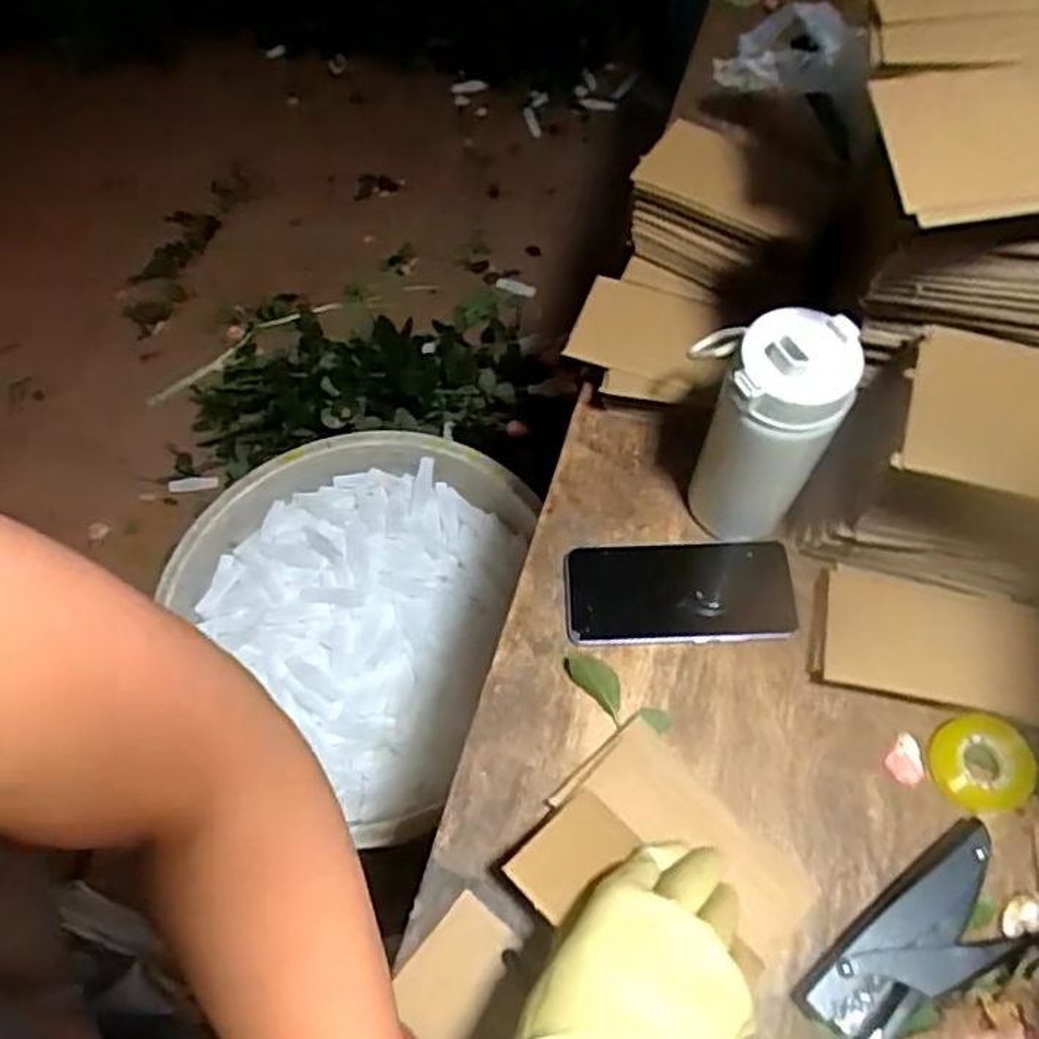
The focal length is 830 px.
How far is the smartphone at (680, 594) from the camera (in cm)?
58.9
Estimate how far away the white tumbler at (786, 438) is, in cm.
54.5
